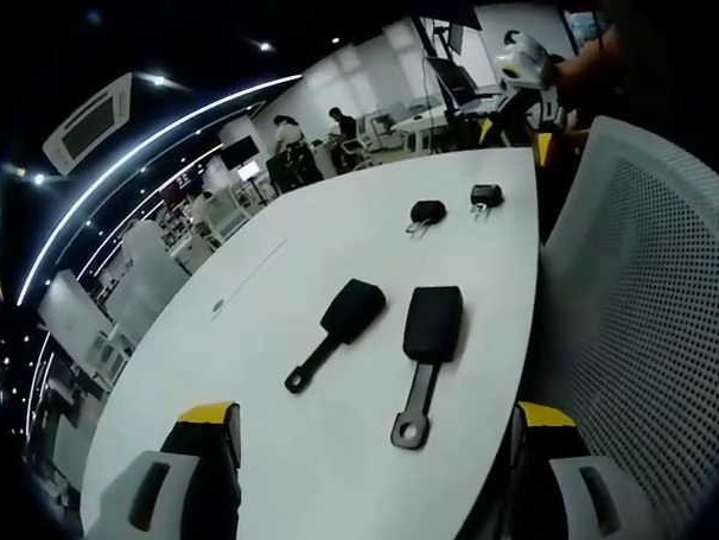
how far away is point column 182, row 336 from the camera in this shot 510mm
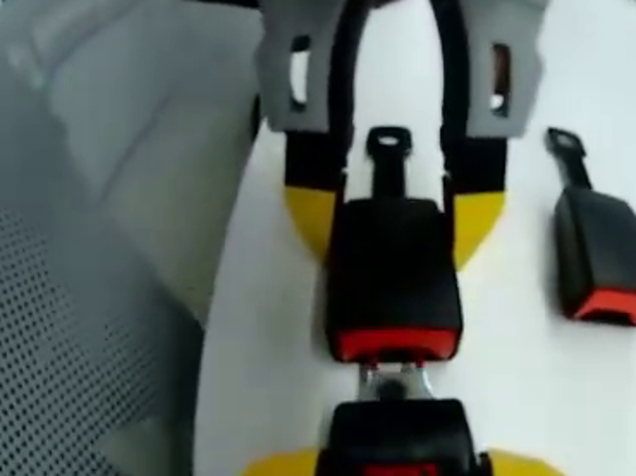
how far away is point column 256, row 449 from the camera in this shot 126mm
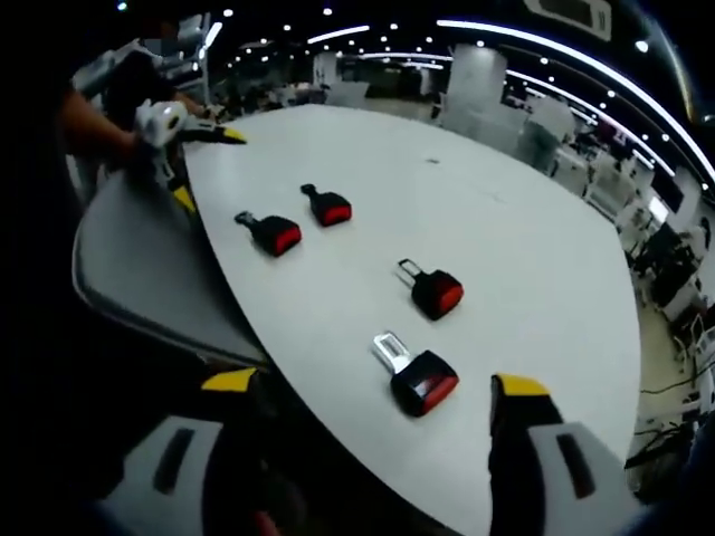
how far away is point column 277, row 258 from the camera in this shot 308mm
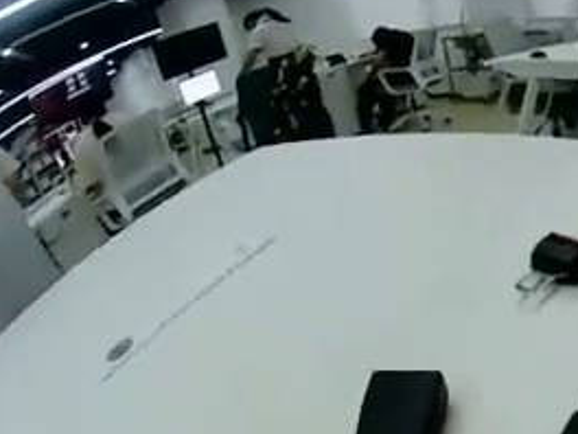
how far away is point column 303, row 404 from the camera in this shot 330mm
